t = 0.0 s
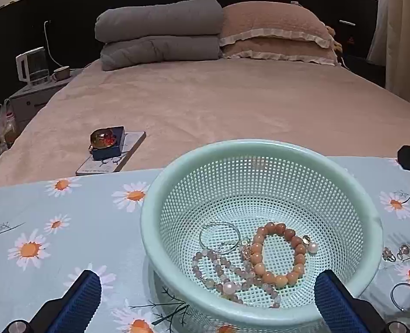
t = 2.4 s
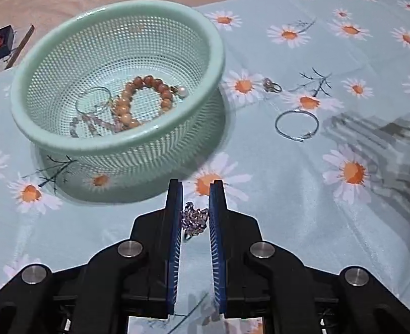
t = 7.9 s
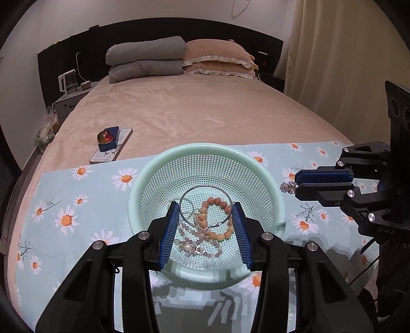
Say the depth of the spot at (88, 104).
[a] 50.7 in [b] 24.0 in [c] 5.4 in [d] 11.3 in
[b]
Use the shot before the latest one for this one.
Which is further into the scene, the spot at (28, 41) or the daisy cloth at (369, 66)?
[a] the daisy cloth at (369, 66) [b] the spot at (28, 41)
[b]
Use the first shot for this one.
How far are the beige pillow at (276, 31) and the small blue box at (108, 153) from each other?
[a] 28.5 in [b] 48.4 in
[b]
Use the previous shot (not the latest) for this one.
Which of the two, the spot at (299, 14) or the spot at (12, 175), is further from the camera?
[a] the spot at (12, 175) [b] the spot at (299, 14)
[b]
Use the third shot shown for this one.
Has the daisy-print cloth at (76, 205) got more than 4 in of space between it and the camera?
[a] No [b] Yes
[b]
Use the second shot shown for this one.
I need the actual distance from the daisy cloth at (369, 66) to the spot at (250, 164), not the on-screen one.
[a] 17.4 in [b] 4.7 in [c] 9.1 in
[c]
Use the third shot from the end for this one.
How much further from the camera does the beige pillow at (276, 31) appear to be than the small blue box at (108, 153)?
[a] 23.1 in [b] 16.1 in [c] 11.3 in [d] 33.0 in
[d]
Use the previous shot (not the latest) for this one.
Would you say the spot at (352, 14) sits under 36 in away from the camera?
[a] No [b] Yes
[b]
